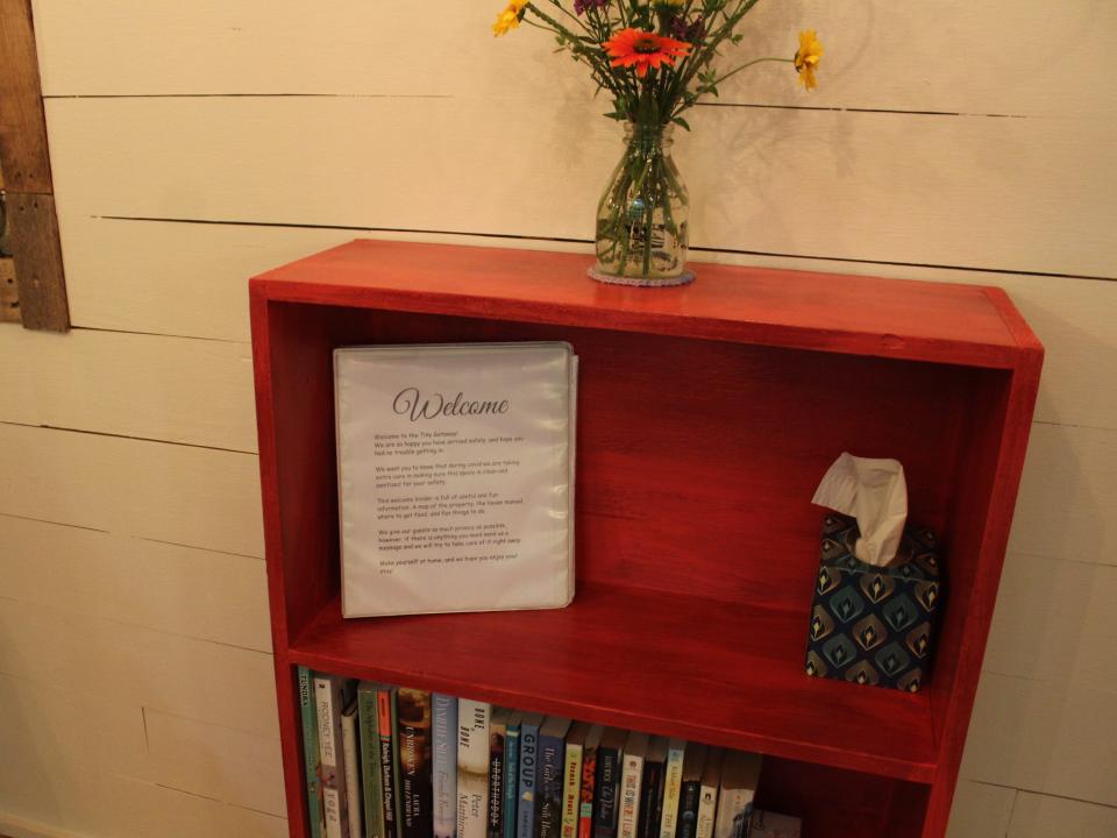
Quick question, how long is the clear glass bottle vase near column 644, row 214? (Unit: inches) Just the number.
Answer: 6.0
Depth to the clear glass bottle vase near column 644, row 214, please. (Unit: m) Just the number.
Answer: 1.360
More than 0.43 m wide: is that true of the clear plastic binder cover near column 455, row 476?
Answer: no
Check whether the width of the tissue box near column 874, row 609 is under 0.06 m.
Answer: no
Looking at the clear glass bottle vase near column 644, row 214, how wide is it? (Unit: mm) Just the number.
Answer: 87
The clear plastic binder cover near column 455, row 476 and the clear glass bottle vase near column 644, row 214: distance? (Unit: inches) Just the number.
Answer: 13.5
